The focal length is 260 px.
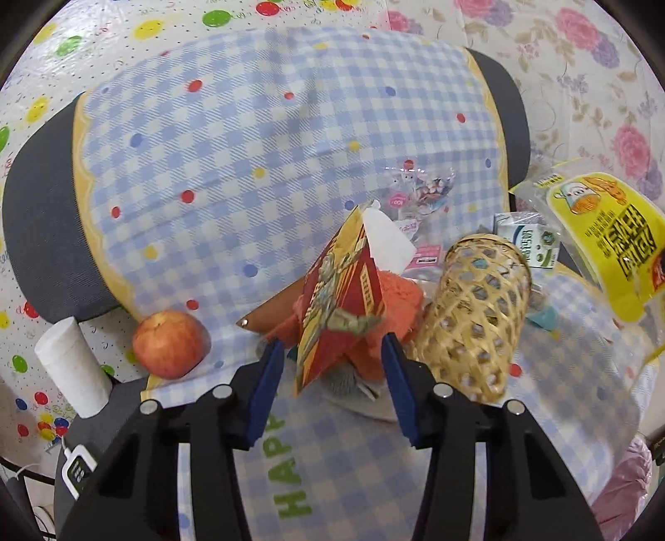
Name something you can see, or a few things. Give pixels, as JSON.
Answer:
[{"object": "red paper carton", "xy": [336, 300]}]

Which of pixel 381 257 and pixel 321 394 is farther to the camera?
pixel 381 257

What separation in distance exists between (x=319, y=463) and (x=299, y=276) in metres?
0.193

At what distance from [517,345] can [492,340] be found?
119 mm

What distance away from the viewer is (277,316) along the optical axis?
0.270 m

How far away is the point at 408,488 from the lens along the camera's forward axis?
0.113m

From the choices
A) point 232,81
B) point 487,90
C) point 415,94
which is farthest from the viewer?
point 487,90

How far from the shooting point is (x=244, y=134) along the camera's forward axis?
0.198 meters

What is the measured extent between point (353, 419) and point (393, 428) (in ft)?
0.098

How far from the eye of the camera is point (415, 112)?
257mm

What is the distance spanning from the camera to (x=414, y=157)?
27.5 centimetres

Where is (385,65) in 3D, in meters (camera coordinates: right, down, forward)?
(0.067, -0.268, 0.229)

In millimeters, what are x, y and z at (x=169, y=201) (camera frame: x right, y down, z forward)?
(-152, -74, 197)

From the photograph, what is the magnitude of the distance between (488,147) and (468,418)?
397mm

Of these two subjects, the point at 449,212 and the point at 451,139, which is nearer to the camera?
the point at 451,139

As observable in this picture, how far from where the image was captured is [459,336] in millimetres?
124

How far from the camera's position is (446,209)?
1.064 ft

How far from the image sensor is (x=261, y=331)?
0.268m
